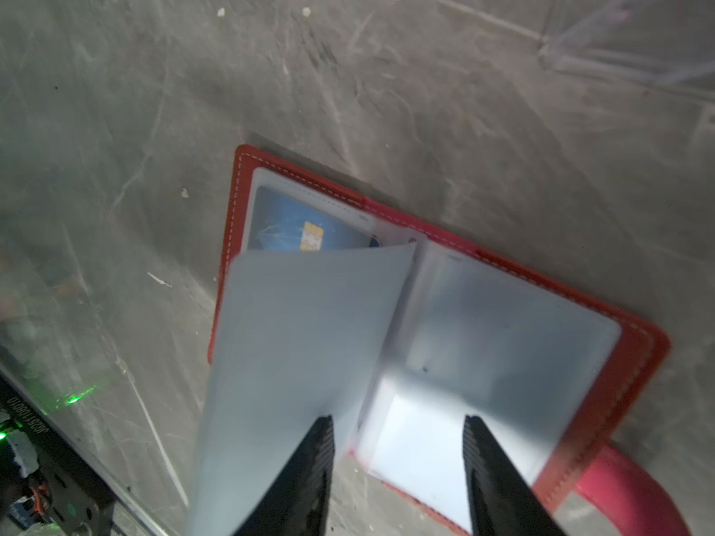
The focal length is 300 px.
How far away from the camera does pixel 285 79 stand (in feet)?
0.39

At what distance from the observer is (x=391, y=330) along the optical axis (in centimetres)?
11.7

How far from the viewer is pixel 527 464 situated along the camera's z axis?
103 millimetres

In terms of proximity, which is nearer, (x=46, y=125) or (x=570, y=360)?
(x=570, y=360)

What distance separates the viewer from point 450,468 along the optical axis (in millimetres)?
118

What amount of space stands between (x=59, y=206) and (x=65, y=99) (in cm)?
6.0

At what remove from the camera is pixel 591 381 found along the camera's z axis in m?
0.09

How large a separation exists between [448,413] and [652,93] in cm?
11.2

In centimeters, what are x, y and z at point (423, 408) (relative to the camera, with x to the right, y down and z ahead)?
(2.7, 5.2, 11.8)

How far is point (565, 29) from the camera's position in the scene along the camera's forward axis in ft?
0.24

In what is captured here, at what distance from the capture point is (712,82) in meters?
0.06

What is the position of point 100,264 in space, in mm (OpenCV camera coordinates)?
(-150, -3, 201)

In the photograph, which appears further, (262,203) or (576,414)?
(262,203)

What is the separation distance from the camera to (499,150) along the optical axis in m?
0.09

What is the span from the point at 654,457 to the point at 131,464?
30.2cm

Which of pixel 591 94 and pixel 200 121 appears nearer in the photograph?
pixel 591 94

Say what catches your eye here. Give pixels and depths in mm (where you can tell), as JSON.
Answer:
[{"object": "loose sleeve leaf", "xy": [299, 336]}, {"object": "red strap", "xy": [631, 489], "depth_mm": 86}]

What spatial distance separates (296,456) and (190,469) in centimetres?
17.2
